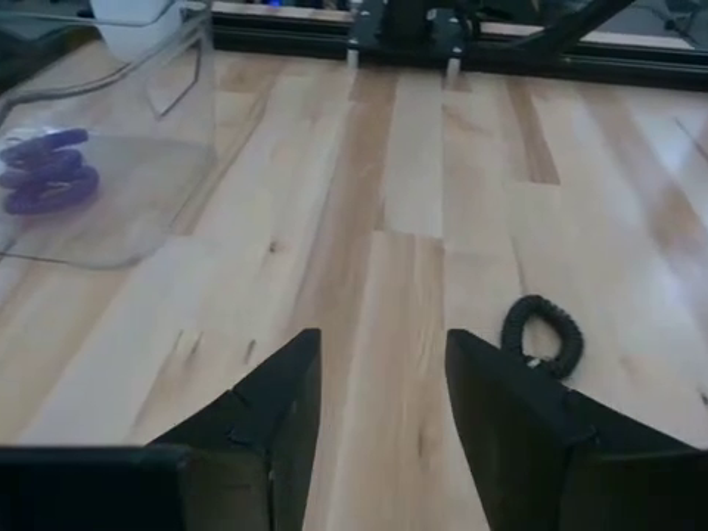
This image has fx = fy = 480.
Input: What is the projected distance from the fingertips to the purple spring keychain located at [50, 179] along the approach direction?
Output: About 8.9 in.
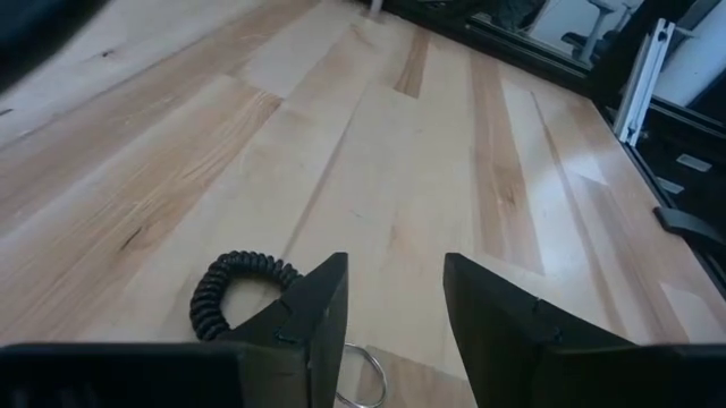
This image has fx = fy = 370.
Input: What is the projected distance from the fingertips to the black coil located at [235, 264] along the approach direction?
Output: About 1.2 in.
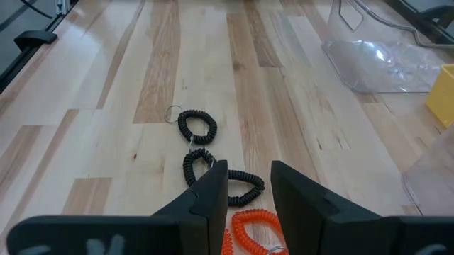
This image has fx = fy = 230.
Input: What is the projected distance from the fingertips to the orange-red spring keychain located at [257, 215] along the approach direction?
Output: About 3.0 in.
